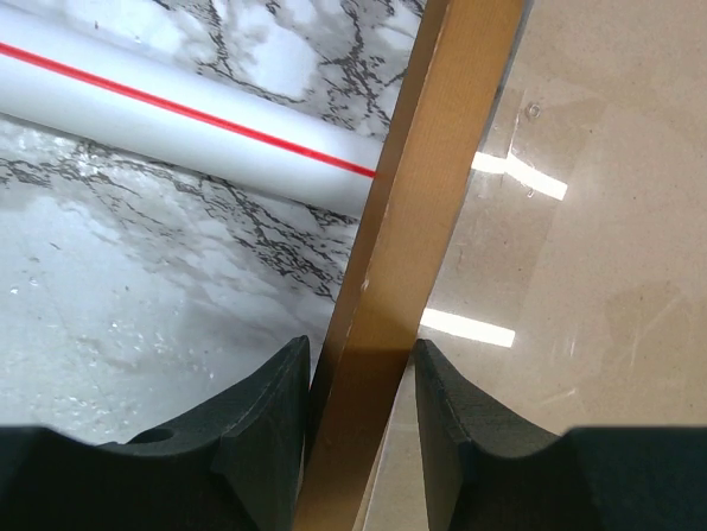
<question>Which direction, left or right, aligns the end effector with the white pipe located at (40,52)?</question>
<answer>Left</answer>
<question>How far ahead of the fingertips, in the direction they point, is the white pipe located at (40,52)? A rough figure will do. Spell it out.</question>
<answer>Twenty-eight millimetres</answer>
